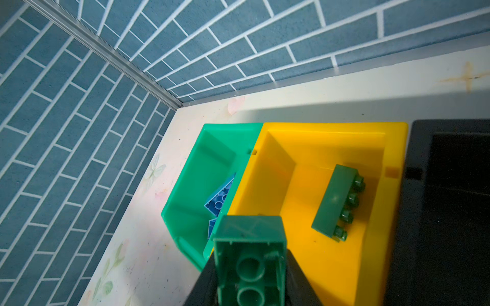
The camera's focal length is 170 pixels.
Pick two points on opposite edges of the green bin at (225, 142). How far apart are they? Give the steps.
Real size ~ 18.8 cm
Opposite edges: (179, 249), (230, 124)
Size in the image = sqrt((230 - 179)**2 + (249 - 124)**2) = 135 px
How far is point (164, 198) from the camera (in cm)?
41.5
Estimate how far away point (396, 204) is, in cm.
9.9
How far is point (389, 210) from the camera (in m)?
0.099
